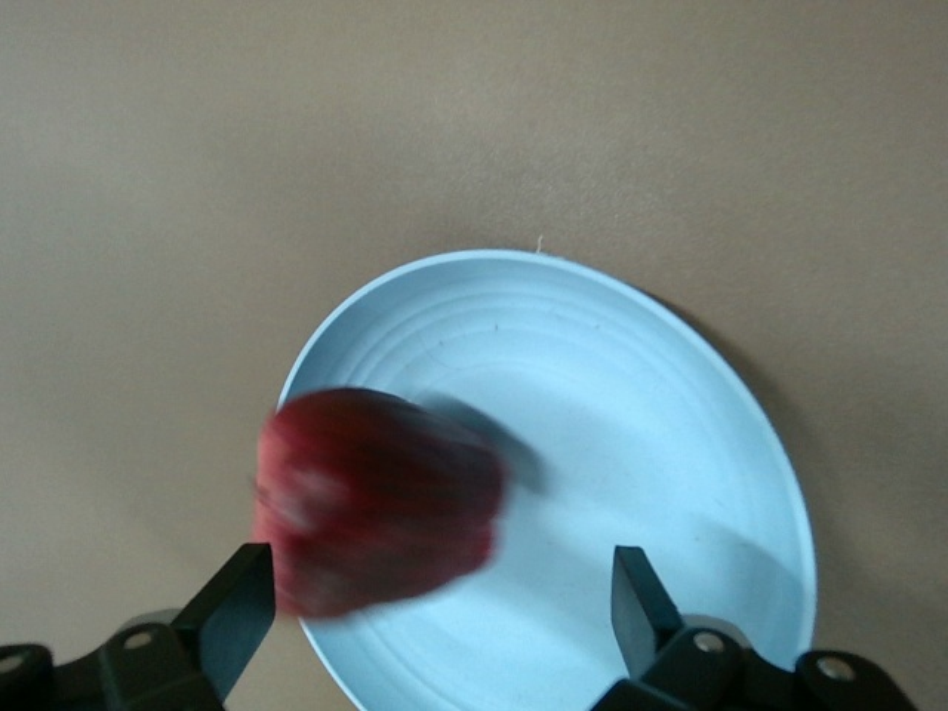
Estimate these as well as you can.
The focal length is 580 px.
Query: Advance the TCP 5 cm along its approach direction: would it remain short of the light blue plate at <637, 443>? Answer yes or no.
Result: no
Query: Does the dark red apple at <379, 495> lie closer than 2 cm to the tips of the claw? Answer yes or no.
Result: no
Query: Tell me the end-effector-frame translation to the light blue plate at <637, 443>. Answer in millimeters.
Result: 62 mm right; 33 mm up; 27 mm forward
